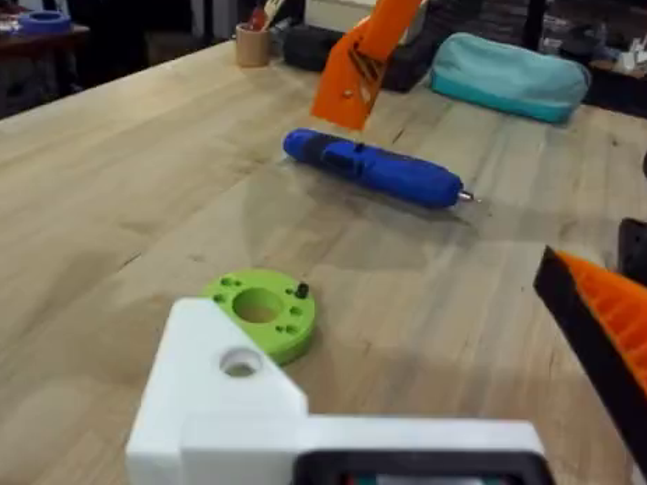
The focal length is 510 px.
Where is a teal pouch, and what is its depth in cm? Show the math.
Position in the image: (521, 81)
Edge pixels: (435, 59), (581, 97)
Apparent size = √((581 − 435)² + (97 − 59)²) = 151 px
Actual size ≈ 22.9 cm
Depth = focal length × actual size ÷ apparent size = 510 × 22.9 ÷ 151 = 77.3 cm
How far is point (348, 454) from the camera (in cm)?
8.1
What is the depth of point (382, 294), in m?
0.42
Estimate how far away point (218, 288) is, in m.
0.38
